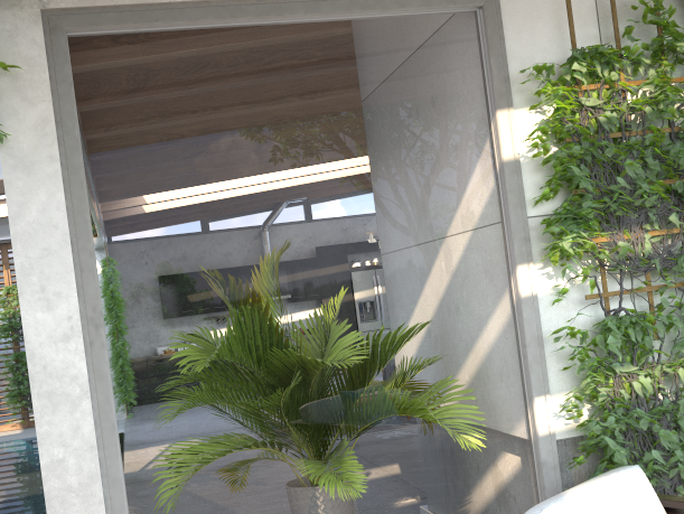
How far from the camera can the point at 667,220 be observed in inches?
162

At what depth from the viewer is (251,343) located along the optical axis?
3.88 m

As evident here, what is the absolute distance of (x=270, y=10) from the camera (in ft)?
12.9

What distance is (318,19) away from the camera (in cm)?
403

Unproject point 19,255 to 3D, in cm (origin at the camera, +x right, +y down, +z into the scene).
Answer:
(-118, 0, 367)

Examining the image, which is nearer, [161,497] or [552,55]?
[161,497]

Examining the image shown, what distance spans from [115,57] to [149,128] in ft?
0.96

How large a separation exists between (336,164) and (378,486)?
51.4 inches

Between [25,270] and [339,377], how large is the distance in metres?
1.26

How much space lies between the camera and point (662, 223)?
4.12 meters

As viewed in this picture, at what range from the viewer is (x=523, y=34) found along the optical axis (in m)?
4.19

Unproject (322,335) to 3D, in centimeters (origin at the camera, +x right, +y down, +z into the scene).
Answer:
(-8, 31, 394)

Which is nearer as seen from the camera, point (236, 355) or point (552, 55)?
point (236, 355)

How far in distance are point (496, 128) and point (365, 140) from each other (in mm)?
557

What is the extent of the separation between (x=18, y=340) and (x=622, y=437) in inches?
551

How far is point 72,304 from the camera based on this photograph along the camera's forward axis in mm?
3698

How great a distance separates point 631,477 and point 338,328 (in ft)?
4.22

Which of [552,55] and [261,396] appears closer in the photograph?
[261,396]

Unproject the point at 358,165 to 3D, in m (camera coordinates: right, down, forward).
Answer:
(0.07, -0.37, 4.02)

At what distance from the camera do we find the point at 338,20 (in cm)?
404

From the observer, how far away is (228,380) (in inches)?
152
